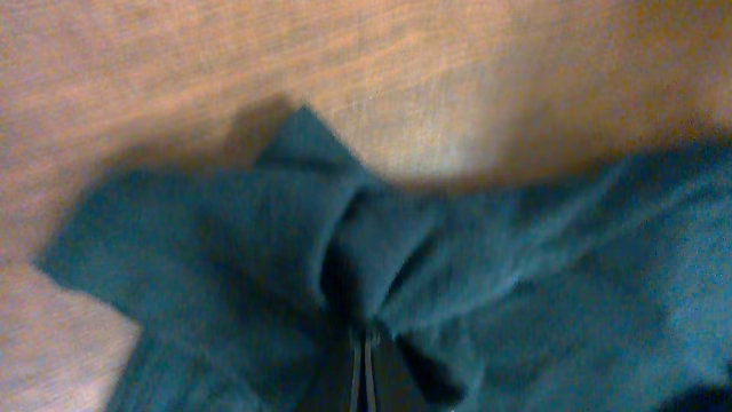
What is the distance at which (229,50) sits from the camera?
0.12 meters

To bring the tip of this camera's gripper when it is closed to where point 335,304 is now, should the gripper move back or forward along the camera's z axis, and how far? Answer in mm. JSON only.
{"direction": "forward", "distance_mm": 30}

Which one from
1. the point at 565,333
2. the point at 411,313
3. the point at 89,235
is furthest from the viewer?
the point at 565,333

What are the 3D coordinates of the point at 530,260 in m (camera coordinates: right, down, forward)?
(0.069, 0.023, 0.157)

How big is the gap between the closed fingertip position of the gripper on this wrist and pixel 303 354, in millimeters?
38

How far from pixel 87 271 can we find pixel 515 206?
0.495 ft

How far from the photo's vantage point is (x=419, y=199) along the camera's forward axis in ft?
0.46

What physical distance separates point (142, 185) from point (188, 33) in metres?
0.05

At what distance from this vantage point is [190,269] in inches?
4.55

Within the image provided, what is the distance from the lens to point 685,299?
0.18 m

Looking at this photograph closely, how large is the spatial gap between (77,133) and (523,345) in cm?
17.9

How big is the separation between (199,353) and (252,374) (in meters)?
0.02

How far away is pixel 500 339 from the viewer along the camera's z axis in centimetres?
15.5

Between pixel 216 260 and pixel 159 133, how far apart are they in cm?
4.3

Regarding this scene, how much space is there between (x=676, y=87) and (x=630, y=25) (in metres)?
0.04

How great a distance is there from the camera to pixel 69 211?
10.8cm

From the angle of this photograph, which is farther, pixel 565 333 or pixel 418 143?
pixel 565 333

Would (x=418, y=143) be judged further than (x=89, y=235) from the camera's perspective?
Yes

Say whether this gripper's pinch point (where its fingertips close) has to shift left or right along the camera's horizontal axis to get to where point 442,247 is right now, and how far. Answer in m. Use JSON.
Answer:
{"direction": "right", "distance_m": 0.029}

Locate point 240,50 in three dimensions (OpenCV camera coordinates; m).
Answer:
(-0.042, -0.051, 0.122)

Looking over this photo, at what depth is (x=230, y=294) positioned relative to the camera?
0.392 ft

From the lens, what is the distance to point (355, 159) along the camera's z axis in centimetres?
13.0

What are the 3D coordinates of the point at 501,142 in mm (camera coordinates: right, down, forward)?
(56, -27, 154)

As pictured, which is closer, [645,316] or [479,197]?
[479,197]

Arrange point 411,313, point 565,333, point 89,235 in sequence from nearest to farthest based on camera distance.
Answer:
point 89,235, point 411,313, point 565,333

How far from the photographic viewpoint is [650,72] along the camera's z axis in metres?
0.18

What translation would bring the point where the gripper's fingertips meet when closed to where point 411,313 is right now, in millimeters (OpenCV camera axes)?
(17, 6, 42)
